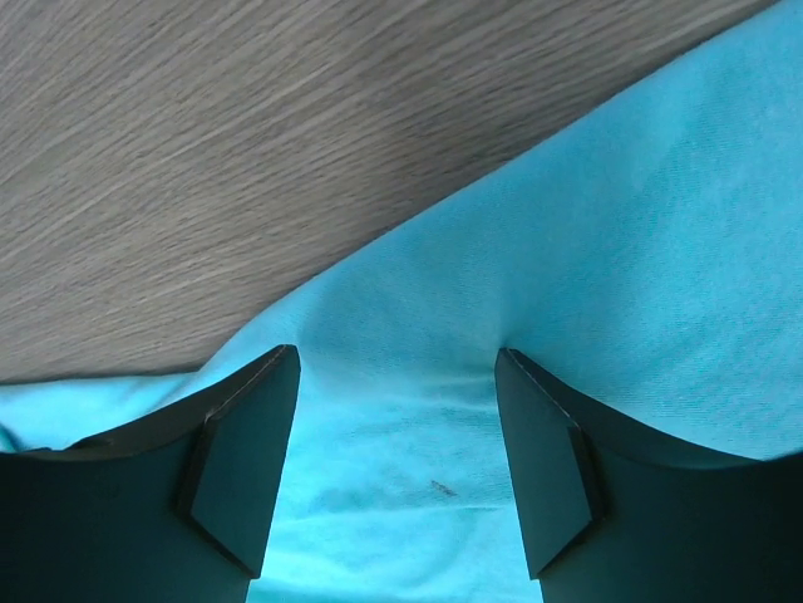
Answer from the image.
What lateral correction lines the TCP up with the blue cloth at (629,254) (cm)? Count right as positive.
=> 6.1
please estimate depth for the blue cloth at (629,254)
(Unit: cm)
=> 12.7
